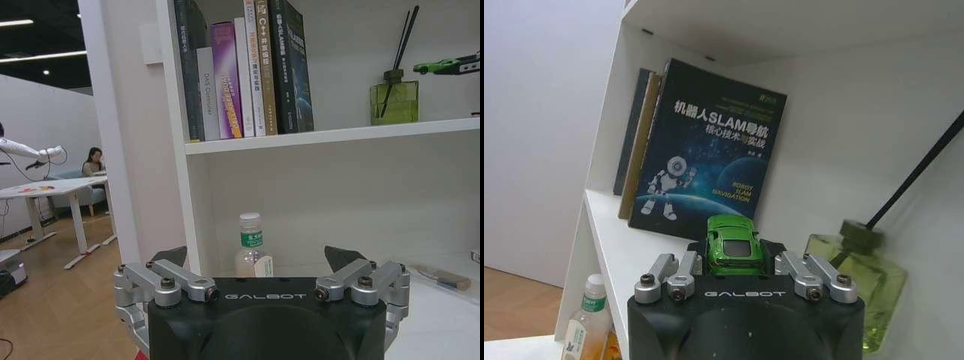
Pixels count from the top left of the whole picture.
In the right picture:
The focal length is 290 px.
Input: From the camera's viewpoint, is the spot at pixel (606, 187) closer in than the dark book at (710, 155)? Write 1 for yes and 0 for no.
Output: 0
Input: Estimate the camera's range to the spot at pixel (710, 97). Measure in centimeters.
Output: ~40.7 centimeters.
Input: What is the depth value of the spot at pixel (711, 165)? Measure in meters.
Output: ~0.423 meters.
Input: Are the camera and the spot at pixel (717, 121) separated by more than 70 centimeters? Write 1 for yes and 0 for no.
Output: 0
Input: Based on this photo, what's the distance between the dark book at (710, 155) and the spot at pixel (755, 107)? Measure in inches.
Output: ~3.6 inches.
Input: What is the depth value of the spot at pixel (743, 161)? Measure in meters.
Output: ~0.421 meters.
